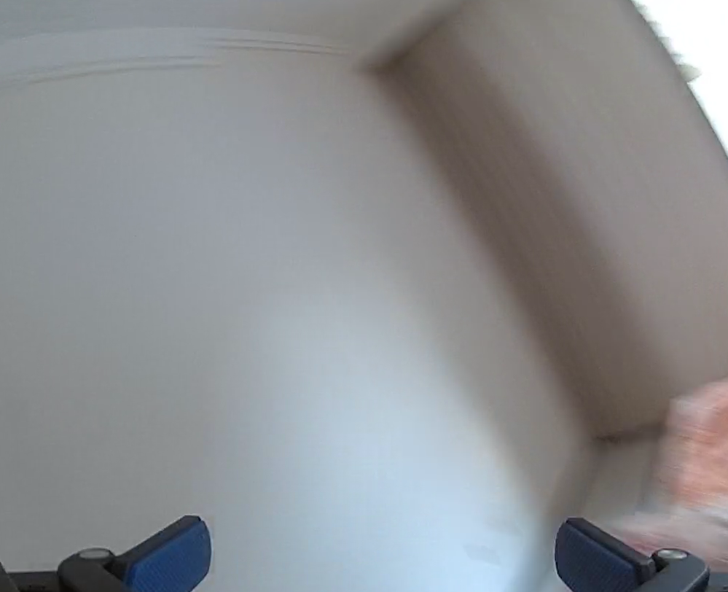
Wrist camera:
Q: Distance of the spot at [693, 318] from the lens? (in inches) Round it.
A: 91 inches
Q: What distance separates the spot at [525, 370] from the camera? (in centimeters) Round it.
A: 220 centimeters
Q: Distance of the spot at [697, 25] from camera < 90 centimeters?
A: no
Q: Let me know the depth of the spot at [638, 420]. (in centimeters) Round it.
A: 258 centimeters
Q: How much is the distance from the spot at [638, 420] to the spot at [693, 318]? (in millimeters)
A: 649 millimeters
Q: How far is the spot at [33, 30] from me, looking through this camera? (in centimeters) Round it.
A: 111 centimeters
